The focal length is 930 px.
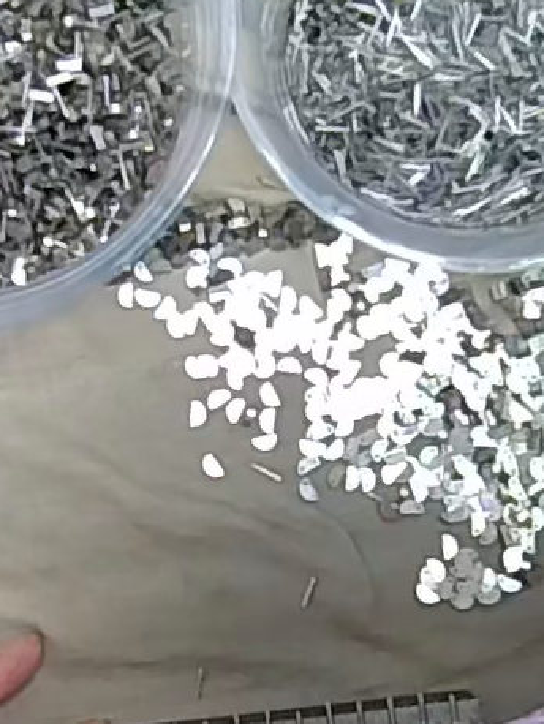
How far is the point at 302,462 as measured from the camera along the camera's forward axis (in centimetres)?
25.1

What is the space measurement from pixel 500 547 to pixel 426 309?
0.218 feet

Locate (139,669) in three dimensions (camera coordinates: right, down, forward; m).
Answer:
(-0.035, 0.082, 0.242)

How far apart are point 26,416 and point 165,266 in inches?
2.19

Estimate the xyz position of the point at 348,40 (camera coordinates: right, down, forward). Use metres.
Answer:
(0.019, -0.083, 0.251)

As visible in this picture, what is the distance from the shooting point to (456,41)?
0.250 metres

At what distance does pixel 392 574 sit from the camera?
0.249 m

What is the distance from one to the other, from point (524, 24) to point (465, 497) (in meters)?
0.122

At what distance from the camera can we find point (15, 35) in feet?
0.721

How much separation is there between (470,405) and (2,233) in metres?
0.129

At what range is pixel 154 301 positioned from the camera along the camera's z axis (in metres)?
0.254

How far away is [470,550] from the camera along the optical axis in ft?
0.822

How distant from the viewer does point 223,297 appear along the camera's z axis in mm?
255

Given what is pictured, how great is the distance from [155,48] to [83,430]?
0.100 metres

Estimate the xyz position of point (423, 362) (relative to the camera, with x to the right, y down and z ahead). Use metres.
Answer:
(0.040, 0.001, 0.255)

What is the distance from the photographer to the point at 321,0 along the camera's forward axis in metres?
0.253

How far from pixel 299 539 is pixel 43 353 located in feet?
0.281

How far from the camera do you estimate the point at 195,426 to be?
0.250 metres
